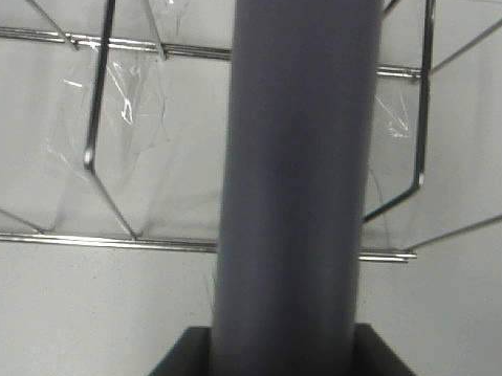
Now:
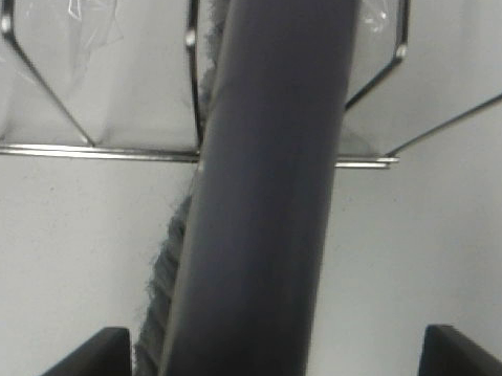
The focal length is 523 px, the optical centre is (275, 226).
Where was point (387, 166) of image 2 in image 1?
[405, 260]
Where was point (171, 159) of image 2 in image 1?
[204, 250]
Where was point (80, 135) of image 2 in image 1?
[123, 228]
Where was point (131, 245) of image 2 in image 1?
[164, 331]
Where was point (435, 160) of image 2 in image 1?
[452, 257]
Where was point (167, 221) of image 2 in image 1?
[197, 310]
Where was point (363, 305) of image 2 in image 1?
out of view
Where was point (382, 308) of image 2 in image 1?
out of view
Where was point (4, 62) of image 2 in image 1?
[61, 161]
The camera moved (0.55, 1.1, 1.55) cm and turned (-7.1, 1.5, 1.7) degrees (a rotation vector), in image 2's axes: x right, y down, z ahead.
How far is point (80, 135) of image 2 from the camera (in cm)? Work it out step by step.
Match in image 1: (123, 228)
Lens distortion: small
With the camera's turn undone = (123, 228) rotated by (7.1, -1.5, -1.7) degrees = (106, 167)
Disparity in y = 167 - 135 = 32 px
Pixels from centre = 167 - 226 = -59 px
Depth = (focal length * move down - pixels from centre * move ahead) / disparity = (523 * 1.1 - (-59) * 1.55) / 32 = (575.3 - (-91.45)) / 32 = 666.75 / 32 = 20.8 cm
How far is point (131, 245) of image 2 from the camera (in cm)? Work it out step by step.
Match in image 1: (164, 331)
Lens distortion: small
With the camera's turn undone = (164, 331) rotated by (7.1, -1.5, -1.7) degrees = (154, 269)
Disparity in y = 269 - 245 = 24 px
Pixels from centre = 269 - 226 = 43 px
Depth = (focal length * move down - pixels from centre * move ahead) / disparity = (523 * 1.1 - 43 * 1.55) / 24 = (575.3 - 66.65) / 24 = 508.65 / 24 = 21.2 cm
